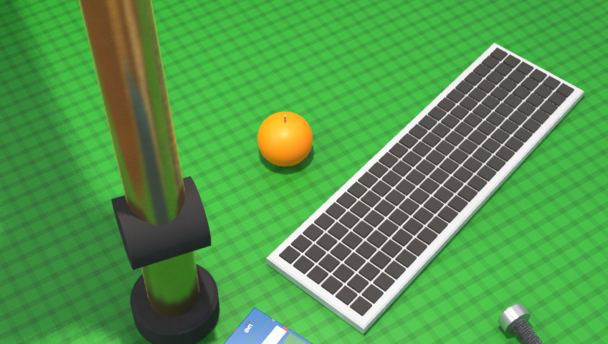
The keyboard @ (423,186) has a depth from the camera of 106.1 centimetres.
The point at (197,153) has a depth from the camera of 111.0 centimetres.
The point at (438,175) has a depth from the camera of 107.2 centimetres.
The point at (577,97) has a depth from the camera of 115.6 centimetres.
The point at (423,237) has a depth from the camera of 101.8 centimetres.
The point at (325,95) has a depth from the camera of 117.1 centimetres.
